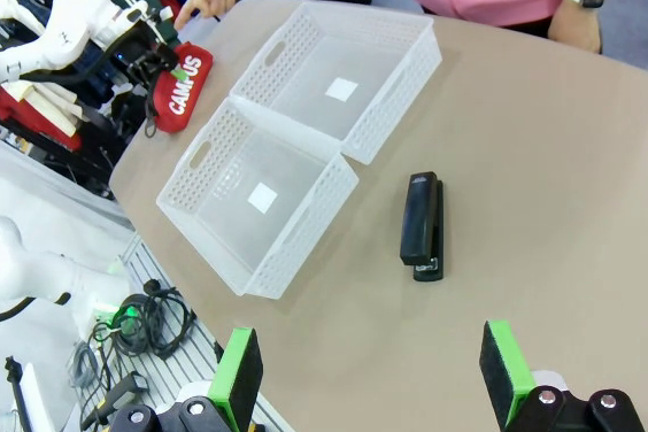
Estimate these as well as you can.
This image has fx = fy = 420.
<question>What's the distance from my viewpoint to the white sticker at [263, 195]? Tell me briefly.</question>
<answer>About 62.0 centimetres from the camera.</answer>
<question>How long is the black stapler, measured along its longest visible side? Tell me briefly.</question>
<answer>Looks like 11.7 centimetres.</answer>
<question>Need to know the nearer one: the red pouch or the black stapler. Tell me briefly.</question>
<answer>The black stapler is nearer the lens.</answer>
